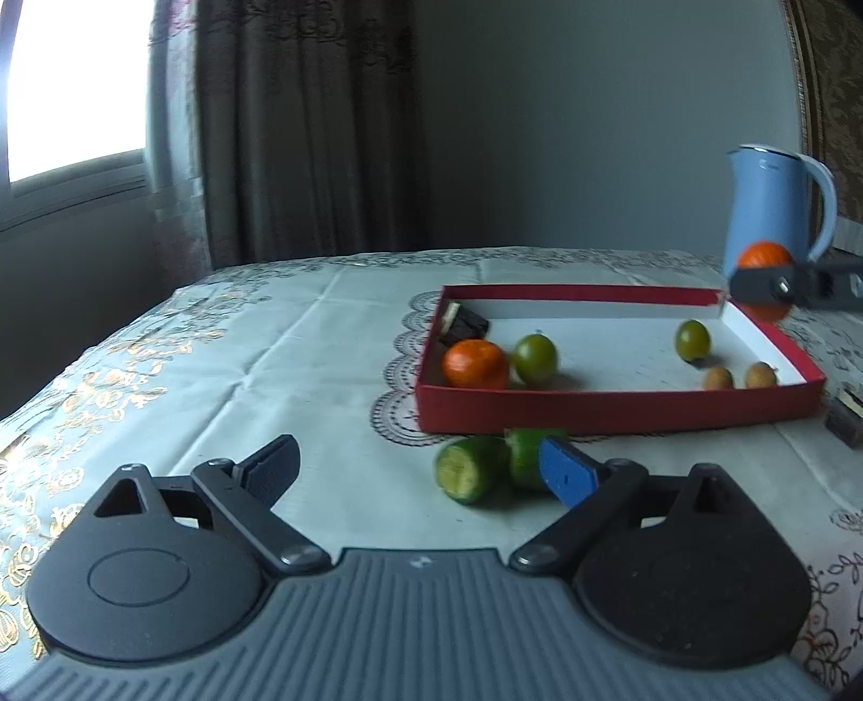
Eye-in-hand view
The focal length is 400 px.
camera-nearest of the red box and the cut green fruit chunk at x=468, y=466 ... cut green fruit chunk
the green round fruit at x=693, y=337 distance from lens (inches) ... 11
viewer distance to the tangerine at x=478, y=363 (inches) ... 10
